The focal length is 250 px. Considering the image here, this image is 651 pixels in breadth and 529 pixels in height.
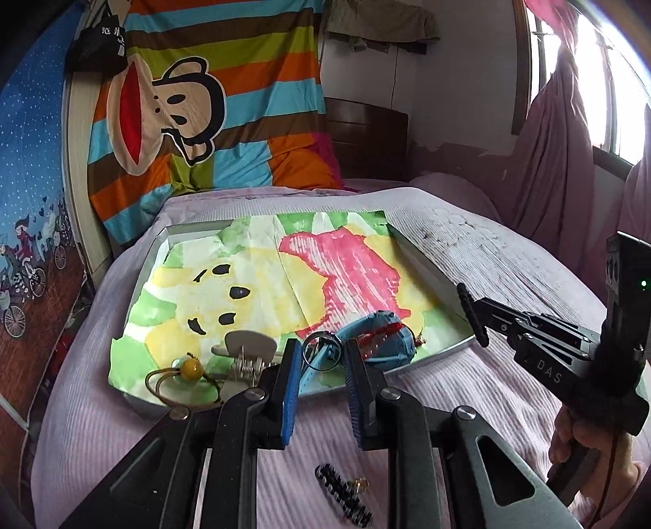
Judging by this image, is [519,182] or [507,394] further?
[519,182]

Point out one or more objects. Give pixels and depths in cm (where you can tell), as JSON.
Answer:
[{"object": "metal ring", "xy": [322, 350]}, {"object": "bed", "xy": [468, 261], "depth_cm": 35.5}, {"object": "blue watch", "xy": [383, 338], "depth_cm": 19.7}, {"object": "black braided bracelet", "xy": [472, 313]}, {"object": "silver hair clip", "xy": [248, 354], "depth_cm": 14.8}, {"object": "yellow-bead hair tie", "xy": [191, 370]}]

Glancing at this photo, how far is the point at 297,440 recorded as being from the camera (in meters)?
0.149

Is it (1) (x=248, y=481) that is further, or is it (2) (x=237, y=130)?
(2) (x=237, y=130)

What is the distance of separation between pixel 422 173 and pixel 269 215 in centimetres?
149.8

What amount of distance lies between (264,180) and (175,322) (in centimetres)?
97.7

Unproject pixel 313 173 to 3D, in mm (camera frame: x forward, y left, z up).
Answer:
(1114, 41, 522)

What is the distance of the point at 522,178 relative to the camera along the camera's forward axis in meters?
0.752

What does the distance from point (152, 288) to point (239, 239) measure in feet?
0.449

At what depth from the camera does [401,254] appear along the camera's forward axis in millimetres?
365

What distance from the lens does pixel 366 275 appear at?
323 mm

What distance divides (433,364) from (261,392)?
19.5 cm

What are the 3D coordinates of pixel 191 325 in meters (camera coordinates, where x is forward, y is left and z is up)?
(0.211, 0.123, -0.040)

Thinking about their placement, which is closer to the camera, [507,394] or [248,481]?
[248,481]

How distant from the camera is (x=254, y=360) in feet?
0.488

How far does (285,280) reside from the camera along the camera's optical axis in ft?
0.945

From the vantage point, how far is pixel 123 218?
0.862m

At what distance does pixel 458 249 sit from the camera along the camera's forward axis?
1.235 feet
